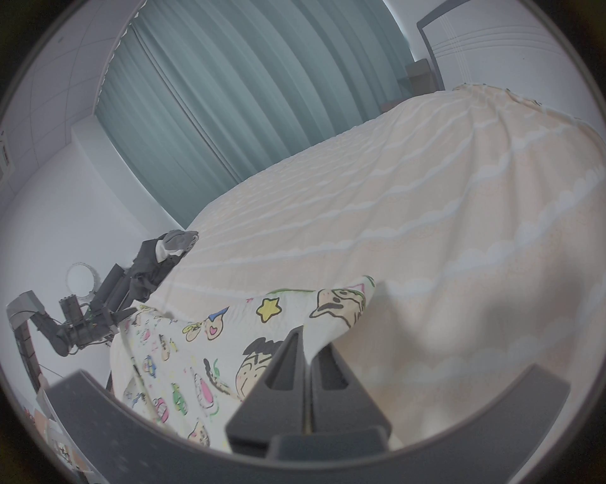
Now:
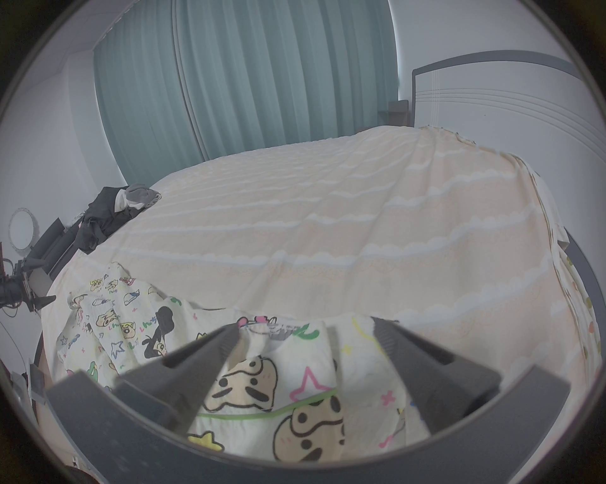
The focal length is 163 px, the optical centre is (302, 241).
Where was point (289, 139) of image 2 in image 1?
[312, 138]
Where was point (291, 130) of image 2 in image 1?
[311, 129]
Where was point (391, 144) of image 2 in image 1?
[432, 125]
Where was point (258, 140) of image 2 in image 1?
[281, 149]
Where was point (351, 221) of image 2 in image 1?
[395, 295]
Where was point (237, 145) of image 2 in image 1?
[263, 158]
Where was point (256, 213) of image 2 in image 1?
[274, 272]
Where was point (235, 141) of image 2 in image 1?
[261, 155]
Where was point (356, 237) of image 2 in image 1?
[399, 332]
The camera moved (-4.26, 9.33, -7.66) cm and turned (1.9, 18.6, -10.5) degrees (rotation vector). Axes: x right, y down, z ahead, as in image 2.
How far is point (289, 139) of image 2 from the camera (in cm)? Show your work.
In image 1: (312, 138)
Lens distortion: too large to triangulate
Depth by eye ≈ 122.1 cm
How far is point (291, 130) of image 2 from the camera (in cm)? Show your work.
In image 1: (311, 129)
Lens distortion: too large to triangulate
Depth by eye ≈ 117.3 cm
